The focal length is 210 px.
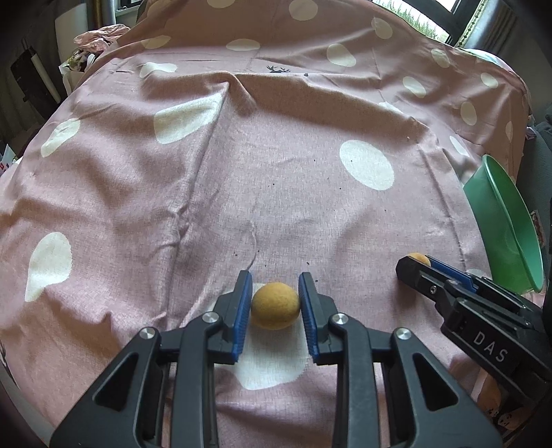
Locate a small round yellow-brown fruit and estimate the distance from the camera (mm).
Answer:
[275,305], 99 mm

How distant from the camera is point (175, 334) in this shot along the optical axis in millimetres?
71

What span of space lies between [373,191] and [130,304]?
20.7 cm

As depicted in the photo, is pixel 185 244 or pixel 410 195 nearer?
pixel 185 244

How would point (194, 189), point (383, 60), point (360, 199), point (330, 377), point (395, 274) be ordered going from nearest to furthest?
1. point (330, 377)
2. point (194, 189)
3. point (395, 274)
4. point (360, 199)
5. point (383, 60)

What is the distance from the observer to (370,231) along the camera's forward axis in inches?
6.37

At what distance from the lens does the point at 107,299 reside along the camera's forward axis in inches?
3.43

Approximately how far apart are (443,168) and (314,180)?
178 mm

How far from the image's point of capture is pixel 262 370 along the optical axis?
9.7cm

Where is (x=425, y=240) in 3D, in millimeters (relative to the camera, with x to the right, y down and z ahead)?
(144, 14, 167)

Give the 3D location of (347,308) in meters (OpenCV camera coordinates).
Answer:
(0.048, 0.056, 0.129)

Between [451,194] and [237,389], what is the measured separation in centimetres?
26.5

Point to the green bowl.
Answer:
(506, 224)

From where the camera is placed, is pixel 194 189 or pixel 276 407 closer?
pixel 276 407

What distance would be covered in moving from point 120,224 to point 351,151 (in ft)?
0.73

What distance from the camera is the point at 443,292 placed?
8.7cm

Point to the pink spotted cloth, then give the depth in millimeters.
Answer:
[242, 193], 155 millimeters

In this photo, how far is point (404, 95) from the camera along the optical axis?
0.33 m

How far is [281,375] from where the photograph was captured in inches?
3.81

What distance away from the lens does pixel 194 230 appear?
117 millimetres
